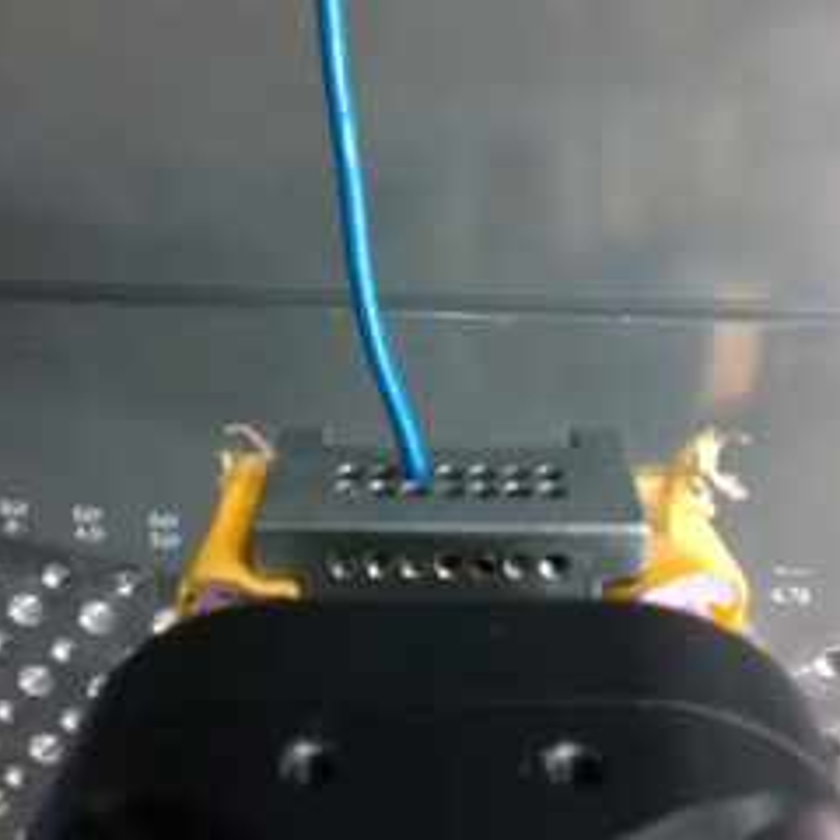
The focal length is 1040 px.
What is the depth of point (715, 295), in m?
0.198
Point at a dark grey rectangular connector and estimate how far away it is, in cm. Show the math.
Pixel: (523, 519)
Edge pixels: (260, 514), (638, 514)
Apparent span = 638 - 260 = 378 px
Actual span ≈ 4.3 cm
Depth = focal length * actual span / apparent span = 1040 * 4.3 / 378 = 11.8 cm
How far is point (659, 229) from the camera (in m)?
0.197
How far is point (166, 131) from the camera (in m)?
0.218
